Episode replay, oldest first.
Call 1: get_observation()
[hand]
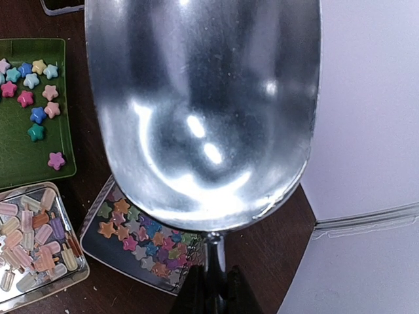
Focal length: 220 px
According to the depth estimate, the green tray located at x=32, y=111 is 22.0 cm from the camera.
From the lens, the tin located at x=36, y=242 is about 19.3 cm away.
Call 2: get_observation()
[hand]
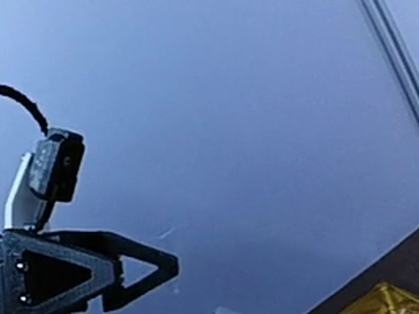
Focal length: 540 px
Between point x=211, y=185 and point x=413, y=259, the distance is 32.4 cm.
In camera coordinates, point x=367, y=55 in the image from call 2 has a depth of 85.5 cm.
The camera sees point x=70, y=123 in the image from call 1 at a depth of 26.7 cm.
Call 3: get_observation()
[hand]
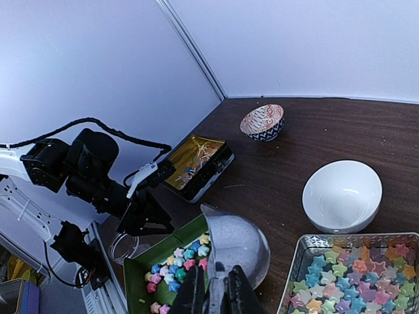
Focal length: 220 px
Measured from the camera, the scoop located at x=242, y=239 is 11.7 cm away.
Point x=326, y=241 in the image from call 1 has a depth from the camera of 66.1 cm.
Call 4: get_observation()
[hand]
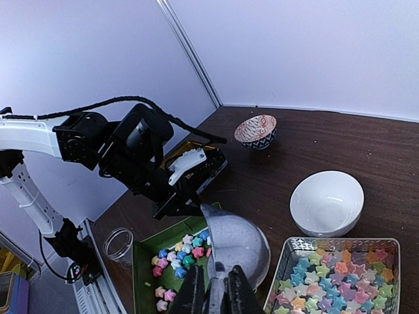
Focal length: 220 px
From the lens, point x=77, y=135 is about 27.3 cm away.
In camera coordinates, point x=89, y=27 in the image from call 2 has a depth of 72.9 cm.
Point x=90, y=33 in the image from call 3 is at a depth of 58.5 cm.
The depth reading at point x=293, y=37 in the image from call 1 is 6.3 cm.
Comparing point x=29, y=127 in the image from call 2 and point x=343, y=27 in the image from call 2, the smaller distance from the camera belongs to point x=29, y=127 in the image from call 2.
